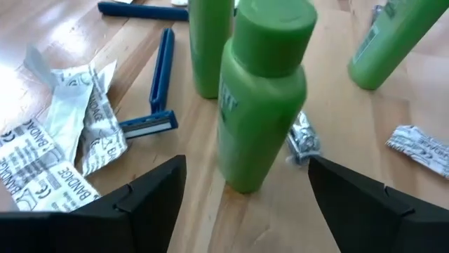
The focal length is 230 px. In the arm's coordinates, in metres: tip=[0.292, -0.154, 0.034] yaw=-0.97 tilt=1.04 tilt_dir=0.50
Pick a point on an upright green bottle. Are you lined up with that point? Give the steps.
Upright green bottle: pixel (263, 91)
Where the gripper would land if lowered straight down: (246, 168)
Error right in the picture ~ -0.006 m (measured parallel to the ground, though from here the point appears right of the landing spot)
Error up in the picture ~ 0.000 m
Picture right, in the arm's axes = (cos(yaw), sin(yaw)) = (cos(-0.97), sin(-0.97)) = (0.565, -0.825)
Picture up, in the arm's axes = (-sin(yaw), cos(yaw)) = (0.825, 0.565)
Move = error right * picture right + error up * picture up = -0.006 * (0.565, -0.825) + 0.000 * (0.825, 0.565) = (-0.003, 0.005) m
Goal = tip + move = (0.292, -0.154) + (-0.003, 0.005) = (0.289, -0.149) m
Distance to move = sqrt((-0.003)**2 + 0.005**2) = 0.006 m
Lined up (within 0.02 m)? 0.006 < 0.02, so yes
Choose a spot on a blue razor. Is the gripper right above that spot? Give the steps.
Blue razor: pixel (157, 83)
Where the gripper would land if lowered straight down: (246, 168)
Error right in the picture ~ -0.057 m
Error up in the picture ~ 0.074 m
Picture right, in the arm's axes = (cos(yaw), sin(yaw)) = (cos(-0.97), sin(-0.97)) = (0.565, -0.825)
Picture up, in the arm's axes = (-sin(yaw), cos(yaw)) = (0.825, 0.565)
Move = error right * picture right + error up * picture up = -0.057 * (0.565, -0.825) + 0.074 * (0.825, 0.565) = (0.029, 0.089) m
Goal = tip + move = (0.292, -0.154) + (0.029, 0.089) = (0.321, -0.065) m
Distance to move = sqrt(0.029**2 + 0.089**2) = 0.094 m
Lined up (within 0.02 m)? 0.094 >= 0.02, so no
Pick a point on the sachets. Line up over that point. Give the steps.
Sachets: pixel (70, 133)
Where the gripper would land if lowered straight down: (246, 168)
Error right in the picture ~ -0.099 m
Error up in the picture ~ 0.027 m
Picture right, in the arm's axes = (cos(yaw), sin(yaw)) = (cos(-0.97), sin(-0.97)) = (0.565, -0.825)
Picture up, in the arm's axes = (-sin(yaw), cos(yaw)) = (0.825, 0.565)
Move = error right * picture right + error up * picture up = -0.099 * (0.565, -0.825) + 0.027 * (0.825, 0.565) = (-0.034, 0.097) m
Goal = tip + move = (0.292, -0.154) + (-0.034, 0.097) = (0.258, -0.057) m
Distance to move = sqrt((-0.034)**2 + 0.097**2) = 0.103 m
Lined up already (within 0.02 m)? 0.103 >= 0.02, so no
